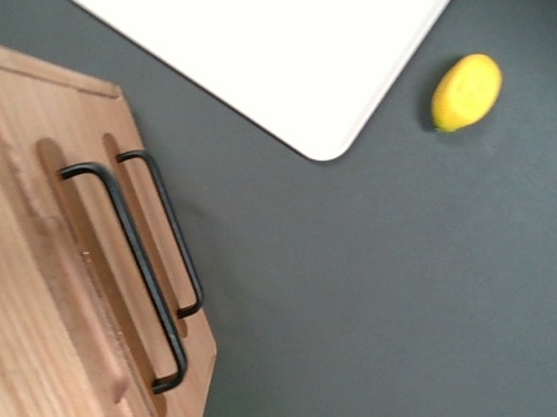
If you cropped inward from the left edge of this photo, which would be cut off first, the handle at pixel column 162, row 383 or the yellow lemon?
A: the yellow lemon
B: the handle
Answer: B
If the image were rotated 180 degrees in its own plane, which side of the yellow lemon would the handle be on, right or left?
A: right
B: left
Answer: A
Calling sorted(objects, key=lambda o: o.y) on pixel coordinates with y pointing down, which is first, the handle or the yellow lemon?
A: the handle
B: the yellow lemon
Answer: B
